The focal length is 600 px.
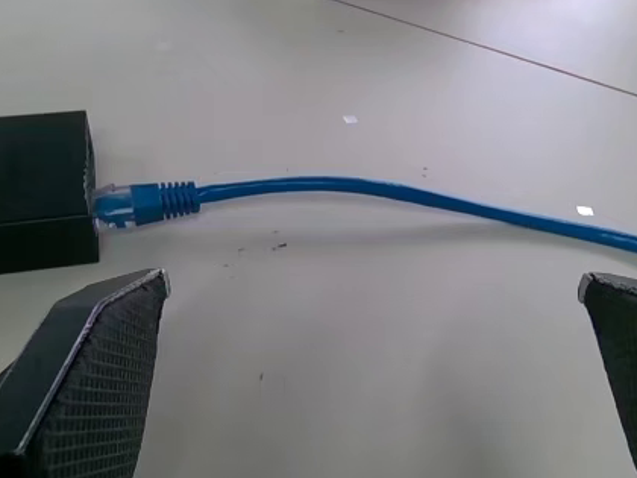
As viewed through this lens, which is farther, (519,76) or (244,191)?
(519,76)

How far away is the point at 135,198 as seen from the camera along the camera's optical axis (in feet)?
0.54

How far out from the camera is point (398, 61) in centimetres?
25.9

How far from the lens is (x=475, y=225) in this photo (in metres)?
0.18

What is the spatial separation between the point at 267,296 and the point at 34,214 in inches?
2.48

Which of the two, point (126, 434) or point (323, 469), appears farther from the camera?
point (323, 469)

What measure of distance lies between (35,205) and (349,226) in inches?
3.43

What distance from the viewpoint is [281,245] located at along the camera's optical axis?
169 millimetres

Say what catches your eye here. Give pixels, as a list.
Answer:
- blue Ethernet cable (439, 202)

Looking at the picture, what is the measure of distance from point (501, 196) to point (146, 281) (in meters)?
0.14

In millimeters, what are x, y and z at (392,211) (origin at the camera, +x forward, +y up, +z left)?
(185, 8, -22)

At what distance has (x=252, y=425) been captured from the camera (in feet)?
0.41

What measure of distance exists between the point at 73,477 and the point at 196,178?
0.434 feet

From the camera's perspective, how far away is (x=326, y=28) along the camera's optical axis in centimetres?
27.3

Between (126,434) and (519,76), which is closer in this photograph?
(126,434)

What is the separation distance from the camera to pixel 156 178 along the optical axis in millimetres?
184

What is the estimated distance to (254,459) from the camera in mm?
120

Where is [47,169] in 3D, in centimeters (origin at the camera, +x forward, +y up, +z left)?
(15.9, 1.9, 7.4)
